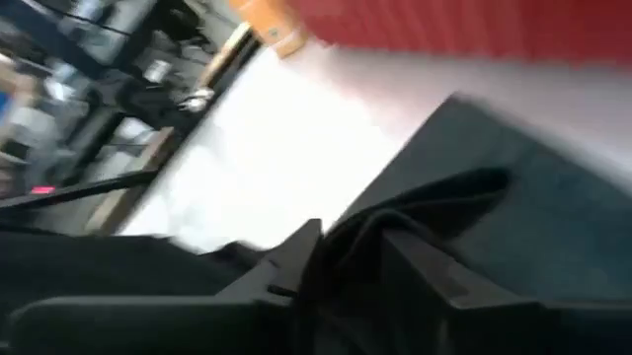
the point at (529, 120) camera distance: 289 millimetres
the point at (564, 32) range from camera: 229 millimetres
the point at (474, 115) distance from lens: 254 millimetres
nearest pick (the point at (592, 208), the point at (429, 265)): the point at (429, 265)
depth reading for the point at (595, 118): 257 millimetres
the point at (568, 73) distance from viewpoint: 289 millimetres
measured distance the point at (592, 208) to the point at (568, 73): 169 millimetres
